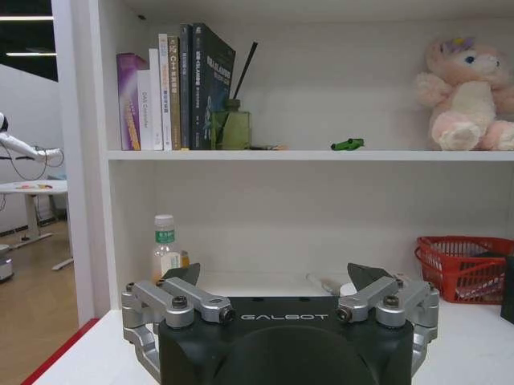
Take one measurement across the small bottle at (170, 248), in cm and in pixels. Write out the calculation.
Real size ≈ 5.3 cm
Opposite edges: (154, 248), (179, 248)
Apparent size = 179 - 154 = 25 px
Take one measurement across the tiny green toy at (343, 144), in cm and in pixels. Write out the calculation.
Real size ≈ 7.6 cm
Opposite edges: (332, 144), (363, 144)
Apparent size = 363 - 332 = 31 px
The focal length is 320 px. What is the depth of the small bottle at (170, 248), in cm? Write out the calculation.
Depth = focal length * real size / apparent size = 320 * 5.3 / 25 = 67.8 cm
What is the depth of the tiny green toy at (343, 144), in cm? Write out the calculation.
Depth = focal length * real size / apparent size = 320 * 7.6 / 31 = 78.5 cm
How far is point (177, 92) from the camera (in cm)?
66.8
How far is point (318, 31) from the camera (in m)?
0.808
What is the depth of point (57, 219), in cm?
487.8
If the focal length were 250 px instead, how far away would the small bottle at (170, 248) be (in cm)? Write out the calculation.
Depth = focal length * real size / apparent size = 250 * 5.3 / 25 = 53.0 cm
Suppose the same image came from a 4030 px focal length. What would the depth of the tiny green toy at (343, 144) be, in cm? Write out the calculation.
Depth = focal length * real size / apparent size = 4030 * 7.6 / 31 = 988.0 cm
